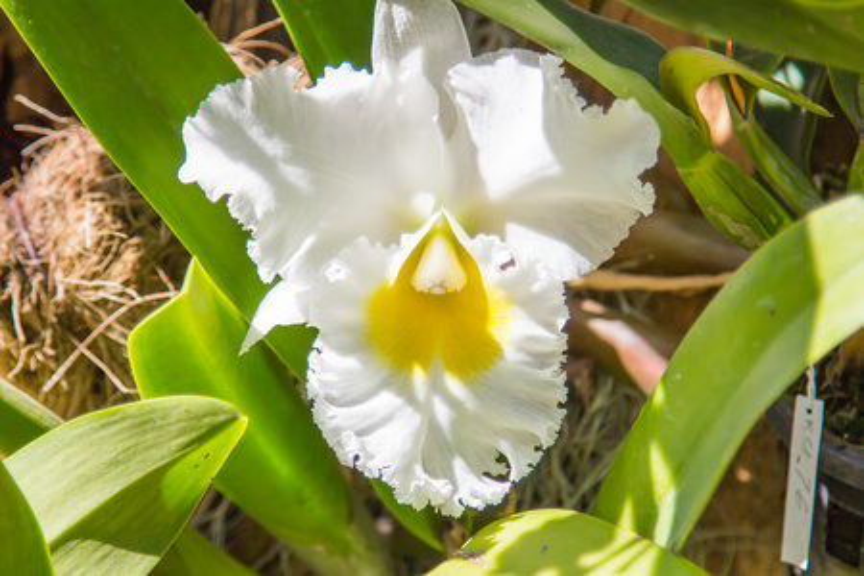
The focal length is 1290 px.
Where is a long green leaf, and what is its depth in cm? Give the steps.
Location: (271, 406)
Opposite edges: (168, 306), (344, 552)
Span in the image = √((344 − 168)² + (552 − 306)²) = 302 px
True span ≈ 9.8 cm
Distance = focal length × true span ÷ span in the image = 1290 × 9.8 ÷ 302 = 41.9 cm
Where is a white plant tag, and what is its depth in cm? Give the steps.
Location: (801, 479)
Opposite edges: (793, 565), (811, 371)
Span in the image = √((811 − 793)² + (565 − 371)²) = 195 px
True span ≈ 6.2 cm
Distance = focal length × true span ÷ span in the image = 1290 × 6.2 ÷ 195 = 41.0 cm
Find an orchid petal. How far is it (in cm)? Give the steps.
Location: (438, 402)
Opposite edges: (310, 360), (561, 415)
Span in the image = √((561 − 310)² + (415 − 360)²) = 257 px
True span ≈ 7.4 cm
Distance = focal length × true span ÷ span in the image = 1290 × 7.4 ÷ 257 = 37.1 cm
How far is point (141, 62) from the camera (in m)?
0.386
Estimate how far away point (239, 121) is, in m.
0.364
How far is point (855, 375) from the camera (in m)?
0.445
